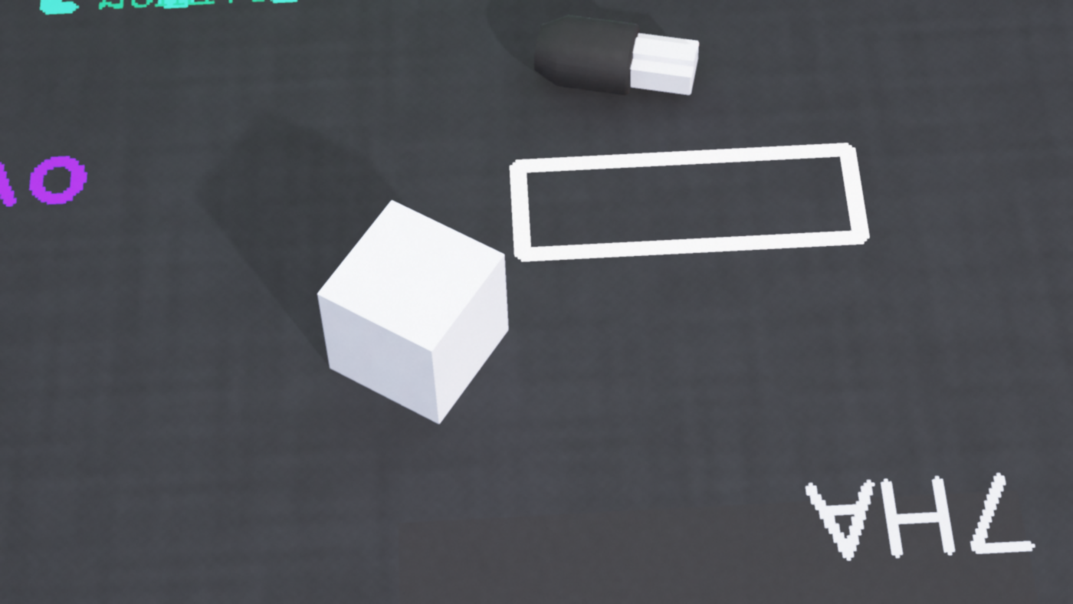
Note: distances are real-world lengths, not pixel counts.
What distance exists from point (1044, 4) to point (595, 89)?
117mm

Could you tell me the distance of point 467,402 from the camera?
0.531 m

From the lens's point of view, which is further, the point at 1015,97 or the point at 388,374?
the point at 1015,97

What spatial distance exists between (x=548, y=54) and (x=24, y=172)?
5.10 inches

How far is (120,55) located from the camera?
59.1 cm

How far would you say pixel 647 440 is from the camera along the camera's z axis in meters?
0.524

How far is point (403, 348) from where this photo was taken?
0.510 metres

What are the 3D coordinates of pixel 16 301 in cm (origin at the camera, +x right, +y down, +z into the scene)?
(-12.0, 0.0, 54.9)

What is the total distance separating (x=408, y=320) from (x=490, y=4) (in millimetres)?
121

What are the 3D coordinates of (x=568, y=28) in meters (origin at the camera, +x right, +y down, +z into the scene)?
(0.008, -0.066, 0.575)

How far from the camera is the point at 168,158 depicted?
572mm

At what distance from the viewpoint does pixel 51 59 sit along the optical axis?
59.1cm

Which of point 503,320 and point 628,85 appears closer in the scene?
point 503,320

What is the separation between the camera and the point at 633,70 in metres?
0.572

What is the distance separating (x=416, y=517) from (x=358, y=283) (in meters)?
0.052

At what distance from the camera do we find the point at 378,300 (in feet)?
1.677
